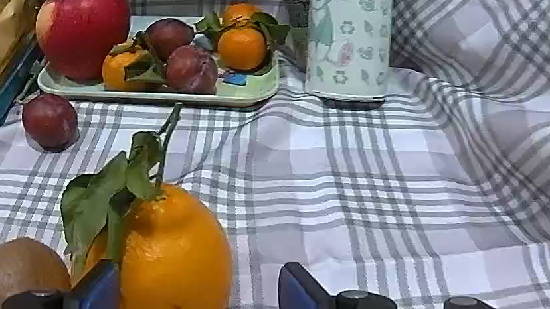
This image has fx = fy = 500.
**Question:** In a nearest-first ordering of the plum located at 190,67 and the brown kiwi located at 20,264 by distance from the camera, would placing the brown kiwi second be correct or wrong?
**Answer:** Wrong

**Question:** To drop the dark round fruit located at 50,121 out of the shot soonest, which way should the camera pan, right or left?
**Answer:** Right

**Question:** Spin the picture half a turn in its own plane. Which side of the plum is the dark round fruit located at 50,121 on then, right or left?
**Answer:** Right

**Question:** Suppose the plum leans over sideways onto the brown kiwi. Which side of the plum should be propped, left or right, camera's view?
**Answer:** Left

**Question:** Suppose someone insists the brown kiwi is not closer to the camera than the plum. Are they right or wrong?
**Answer:** Wrong

